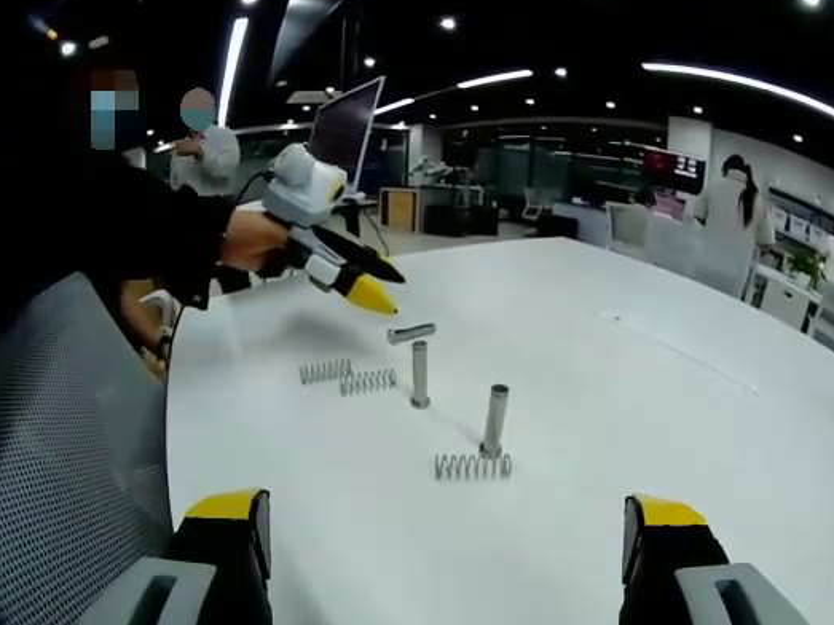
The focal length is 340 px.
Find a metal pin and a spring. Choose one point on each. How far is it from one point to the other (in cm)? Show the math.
Metal pin: at (499, 393), depth ~ 21.3 cm
Spring: at (375, 378), depth ~ 32.2 cm
Gap in the image plane ~ 10.1 cm
Depth gap = 32.2 - 21.3 = 10.9 cm
Straight-line distance = sqrt(gap in the image plane**2 + depth gap**2) = sqrt(10.1**2 + 10.9**2) = 14.9 cm
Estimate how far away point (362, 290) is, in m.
0.286
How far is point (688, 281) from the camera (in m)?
0.789
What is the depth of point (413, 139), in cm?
508.6
